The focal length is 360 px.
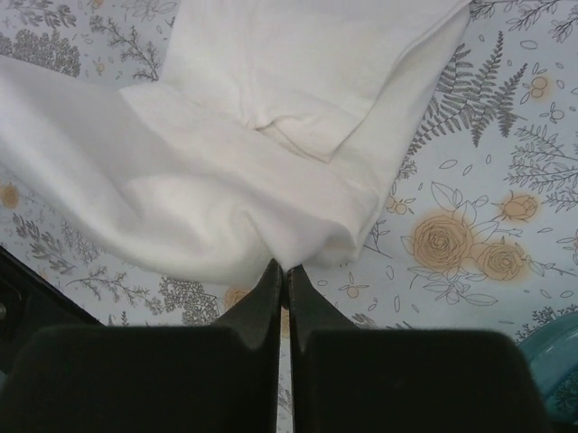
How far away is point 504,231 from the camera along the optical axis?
0.246 m

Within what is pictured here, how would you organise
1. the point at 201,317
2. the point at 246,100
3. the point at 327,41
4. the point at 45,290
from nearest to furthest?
the point at 327,41 < the point at 246,100 < the point at 201,317 < the point at 45,290

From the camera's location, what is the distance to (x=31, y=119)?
0.528ft

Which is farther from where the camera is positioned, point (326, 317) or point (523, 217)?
point (523, 217)

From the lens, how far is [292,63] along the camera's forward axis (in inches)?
11.41

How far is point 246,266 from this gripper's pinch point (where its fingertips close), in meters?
0.022

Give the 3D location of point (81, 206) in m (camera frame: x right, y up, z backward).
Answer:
(-0.091, 0.006, -0.154)

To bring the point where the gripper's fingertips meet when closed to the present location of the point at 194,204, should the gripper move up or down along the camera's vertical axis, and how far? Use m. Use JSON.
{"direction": "up", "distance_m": 0.027}

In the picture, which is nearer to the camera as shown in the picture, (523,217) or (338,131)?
(523,217)

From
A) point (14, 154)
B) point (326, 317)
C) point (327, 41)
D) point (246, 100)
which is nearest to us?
point (326, 317)

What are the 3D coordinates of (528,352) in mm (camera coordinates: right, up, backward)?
(122, -67, -179)

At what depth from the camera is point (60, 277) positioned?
1.280 ft

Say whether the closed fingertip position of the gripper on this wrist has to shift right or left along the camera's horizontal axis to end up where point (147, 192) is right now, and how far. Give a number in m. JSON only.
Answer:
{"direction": "left", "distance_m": 0.067}

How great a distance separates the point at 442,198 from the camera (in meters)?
0.259

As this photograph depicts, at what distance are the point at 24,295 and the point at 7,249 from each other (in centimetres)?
5.9

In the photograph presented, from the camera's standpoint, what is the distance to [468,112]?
0.819ft

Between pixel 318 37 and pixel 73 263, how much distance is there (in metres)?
0.338

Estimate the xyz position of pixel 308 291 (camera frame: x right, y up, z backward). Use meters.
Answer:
(0.006, -0.021, -0.104)

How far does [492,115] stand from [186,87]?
252mm

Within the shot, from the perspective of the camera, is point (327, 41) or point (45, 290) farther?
point (45, 290)

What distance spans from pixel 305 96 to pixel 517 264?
201 millimetres

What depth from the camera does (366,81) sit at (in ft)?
0.890

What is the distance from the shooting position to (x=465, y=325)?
0.258m

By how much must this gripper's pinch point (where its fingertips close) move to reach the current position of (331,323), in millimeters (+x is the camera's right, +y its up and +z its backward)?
(11, -4, 68)

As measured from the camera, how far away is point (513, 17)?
0.237m

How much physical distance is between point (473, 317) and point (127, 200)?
24.2cm

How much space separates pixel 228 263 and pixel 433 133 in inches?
7.29
